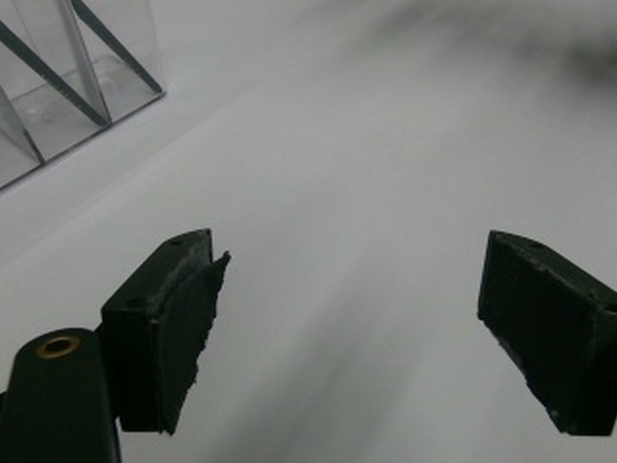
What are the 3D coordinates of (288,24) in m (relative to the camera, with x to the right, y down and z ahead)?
(-0.015, -0.159, 0.320)

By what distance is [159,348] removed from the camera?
0.068 meters

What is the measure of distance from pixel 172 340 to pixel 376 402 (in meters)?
0.119

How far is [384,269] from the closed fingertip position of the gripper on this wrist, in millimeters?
95

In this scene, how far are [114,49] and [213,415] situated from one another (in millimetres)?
180

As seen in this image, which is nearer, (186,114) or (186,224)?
(186,224)

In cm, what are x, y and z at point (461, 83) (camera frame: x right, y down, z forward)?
(11.1, -10.6, 30.0)

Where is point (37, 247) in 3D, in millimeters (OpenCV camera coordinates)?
(-124, 7, 191)

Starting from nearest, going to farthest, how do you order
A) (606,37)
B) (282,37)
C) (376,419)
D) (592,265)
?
(376,419) → (592,265) → (282,37) → (606,37)

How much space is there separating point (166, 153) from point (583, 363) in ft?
0.705

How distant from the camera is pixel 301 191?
22.7 centimetres

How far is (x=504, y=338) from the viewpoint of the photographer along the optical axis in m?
0.092

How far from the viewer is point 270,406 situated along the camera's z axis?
0.535ft

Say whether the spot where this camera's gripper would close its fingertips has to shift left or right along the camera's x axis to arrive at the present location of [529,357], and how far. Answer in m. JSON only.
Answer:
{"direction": "right", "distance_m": 0.034}

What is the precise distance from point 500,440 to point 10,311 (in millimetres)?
206

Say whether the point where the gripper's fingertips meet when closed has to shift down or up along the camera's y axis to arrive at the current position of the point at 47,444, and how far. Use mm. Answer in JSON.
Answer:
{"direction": "down", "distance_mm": 17}

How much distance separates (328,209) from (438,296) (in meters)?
0.070

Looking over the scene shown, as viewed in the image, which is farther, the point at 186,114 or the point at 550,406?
the point at 186,114

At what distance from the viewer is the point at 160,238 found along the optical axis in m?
0.201

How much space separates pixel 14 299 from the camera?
17.7cm

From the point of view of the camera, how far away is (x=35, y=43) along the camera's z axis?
0.179 meters

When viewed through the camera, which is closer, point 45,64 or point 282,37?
point 45,64

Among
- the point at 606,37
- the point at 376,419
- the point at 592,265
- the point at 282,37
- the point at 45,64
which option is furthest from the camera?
the point at 606,37

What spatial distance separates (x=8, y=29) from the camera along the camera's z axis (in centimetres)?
16.7

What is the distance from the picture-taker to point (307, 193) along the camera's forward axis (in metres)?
0.226

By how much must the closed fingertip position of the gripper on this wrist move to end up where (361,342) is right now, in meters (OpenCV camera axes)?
(0.012, 0.041, 0.069)

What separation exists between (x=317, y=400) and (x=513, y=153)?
0.197 m
